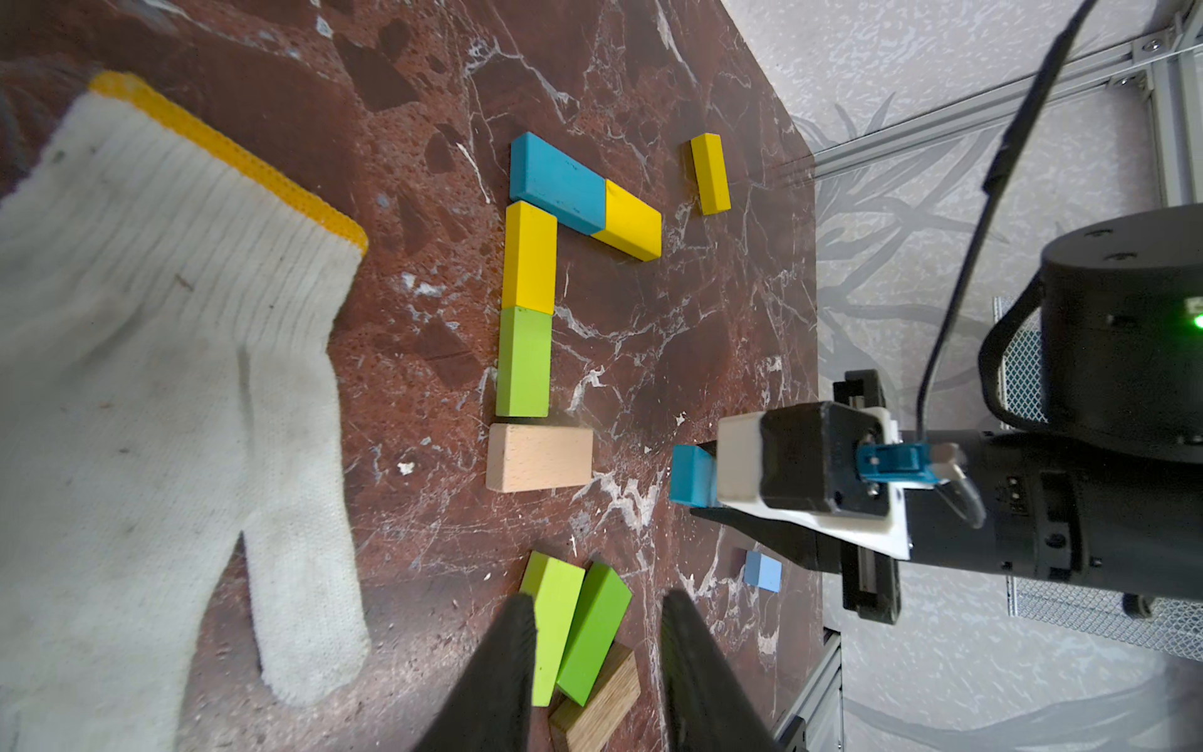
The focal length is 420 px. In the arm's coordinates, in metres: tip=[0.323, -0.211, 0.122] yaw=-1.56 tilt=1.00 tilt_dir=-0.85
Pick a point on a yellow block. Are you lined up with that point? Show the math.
Yellow block: pixel (528, 280)
Where the gripper would land, going straight down: (386, 532)
Gap right in the picture ≈ 0.056 m
Gap up in the picture ≈ 0.105 m
Picture right, in the arm's axes = (cos(yaw), sin(yaw)) = (cos(-1.56), sin(-1.56)) = (0.011, -1.000)
Picture up, in the arm's axes = (-sin(yaw), cos(yaw)) = (1.000, 0.011)
Move = gap right · picture right + gap up · picture up = 0.056 · (0.011, -1.000) + 0.105 · (1.000, 0.011) = (0.106, -0.055) m
Goal = tip + move = (0.323, -0.211) + (0.106, -0.055) = (0.429, -0.266) m
Distance to move = √(0.106² + (-0.055)²) = 0.119 m
Lined up (within 0.02 m)? 0.119 ≥ 0.02, so no
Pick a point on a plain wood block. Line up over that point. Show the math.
Plain wood block: pixel (536, 455)
Where the gripper would land, going straight down: (386, 532)
Gap right in the picture ≈ 0.063 m
Gap up in the picture ≈ 0.025 m
Picture right, in the arm's axes = (cos(yaw), sin(yaw)) = (cos(-1.56), sin(-1.56)) = (0.011, -1.000)
Picture up, in the arm's axes = (-sin(yaw), cos(yaw)) = (1.000, 0.011)
Move = gap right · picture right + gap up · picture up = 0.063 · (0.011, -1.000) + 0.025 · (1.000, 0.011) = (0.026, -0.063) m
Goal = tip + move = (0.323, -0.211) + (0.026, -0.063) = (0.349, -0.274) m
Distance to move = √(0.026² + (-0.063)²) = 0.068 m
Lined up to begin with (within 0.02 m)? 0.068 ≥ 0.02, so no
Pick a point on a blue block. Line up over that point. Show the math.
Blue block: pixel (553, 181)
Where the gripper would land, going straight down: (386, 532)
Gap right in the picture ≈ 0.069 m
Gap up in the picture ≈ 0.158 m
Picture right, in the arm's axes = (cos(yaw), sin(yaw)) = (cos(-1.56), sin(-1.56)) = (0.011, -1.000)
Picture up, in the arm's axes = (-sin(yaw), cos(yaw)) = (1.000, 0.011)
Move = gap right · picture right + gap up · picture up = 0.069 · (0.011, -1.000) + 0.158 · (1.000, 0.011) = (0.159, -0.067) m
Goal = tip + move = (0.323, -0.211) + (0.159, -0.067) = (0.482, -0.278) m
Distance to move = √(0.159² + (-0.067)²) = 0.173 m
Lined up to begin with (within 0.02 m)? 0.173 ≥ 0.02, so no
